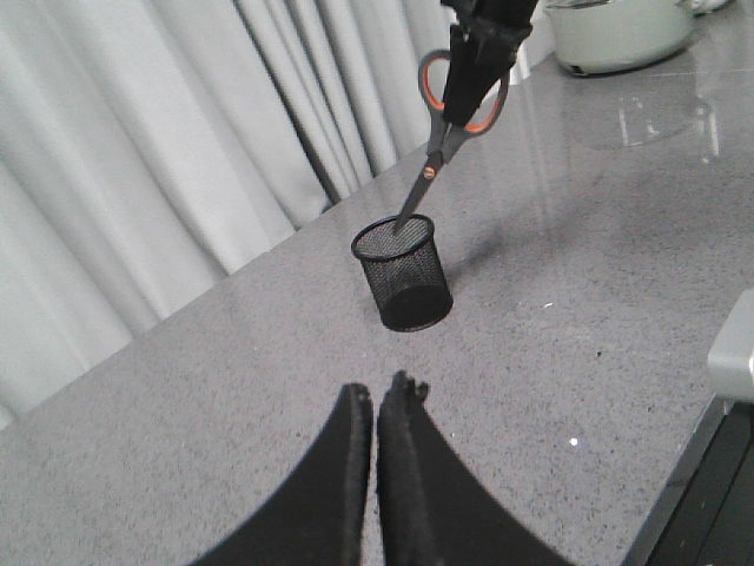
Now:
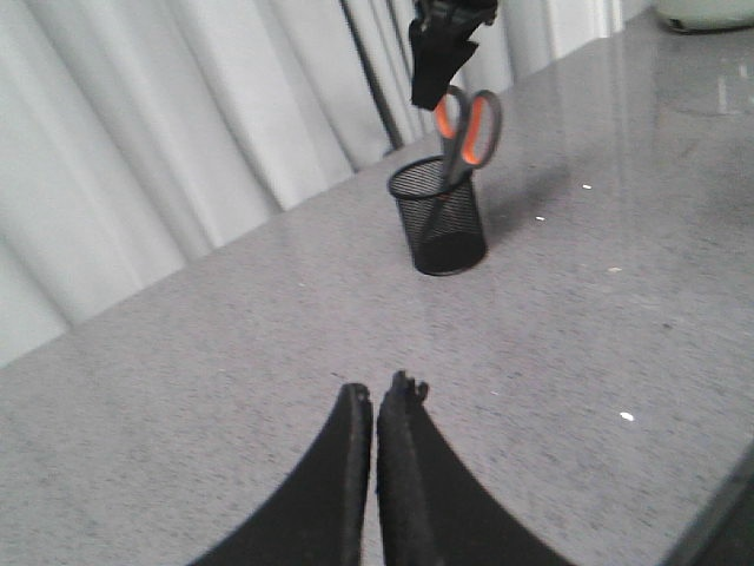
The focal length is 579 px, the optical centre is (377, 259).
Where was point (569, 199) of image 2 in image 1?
[501, 242]
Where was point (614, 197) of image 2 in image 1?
[539, 236]
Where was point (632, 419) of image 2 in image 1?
[578, 444]
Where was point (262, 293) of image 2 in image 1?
[216, 360]
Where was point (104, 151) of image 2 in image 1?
[43, 235]
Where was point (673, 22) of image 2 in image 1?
[573, 68]
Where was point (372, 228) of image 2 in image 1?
[319, 284]
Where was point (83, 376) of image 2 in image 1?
[36, 468]
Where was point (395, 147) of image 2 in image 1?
[332, 203]
